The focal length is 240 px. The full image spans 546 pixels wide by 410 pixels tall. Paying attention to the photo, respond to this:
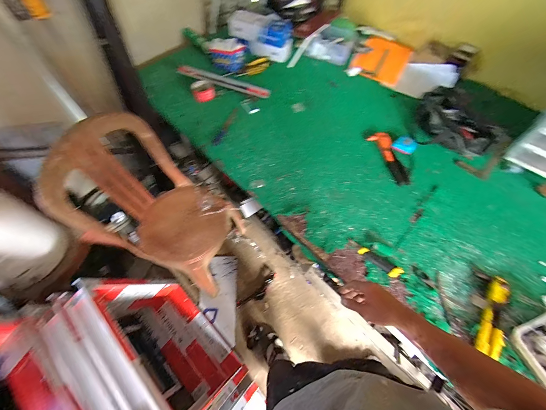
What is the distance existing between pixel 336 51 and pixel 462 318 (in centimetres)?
118.9

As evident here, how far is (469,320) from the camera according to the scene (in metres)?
0.67

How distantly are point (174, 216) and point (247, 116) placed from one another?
0.55m

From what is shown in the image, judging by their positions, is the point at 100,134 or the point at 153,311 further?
the point at 153,311

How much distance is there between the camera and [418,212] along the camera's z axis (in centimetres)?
83.4

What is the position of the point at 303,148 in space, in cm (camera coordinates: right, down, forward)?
(12.2, -22.8, 96.9)

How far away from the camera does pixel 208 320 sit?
1.21 m

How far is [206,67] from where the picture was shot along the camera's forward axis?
3.747 feet

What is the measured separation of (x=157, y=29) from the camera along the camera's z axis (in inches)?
44.66

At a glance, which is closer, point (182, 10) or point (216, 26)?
point (182, 10)

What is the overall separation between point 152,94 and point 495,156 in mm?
1454

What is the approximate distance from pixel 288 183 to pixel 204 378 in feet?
3.17

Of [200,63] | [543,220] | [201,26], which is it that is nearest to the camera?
[543,220]

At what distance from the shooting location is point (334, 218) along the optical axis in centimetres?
81.2

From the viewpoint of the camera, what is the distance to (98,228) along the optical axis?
0.82m

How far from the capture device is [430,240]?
2.571 ft

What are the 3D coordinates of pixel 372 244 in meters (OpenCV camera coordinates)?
(0.320, 0.126, 0.769)

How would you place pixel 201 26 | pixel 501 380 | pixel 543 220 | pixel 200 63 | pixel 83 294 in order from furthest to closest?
pixel 201 26 > pixel 200 63 > pixel 543 220 > pixel 83 294 > pixel 501 380

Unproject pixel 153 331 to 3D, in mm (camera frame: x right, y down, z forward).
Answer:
(-577, 613, 1160)

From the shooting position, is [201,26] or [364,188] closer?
[364,188]

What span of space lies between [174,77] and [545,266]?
157.5 centimetres

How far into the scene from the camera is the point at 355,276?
728 mm

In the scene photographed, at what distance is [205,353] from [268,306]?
369 mm
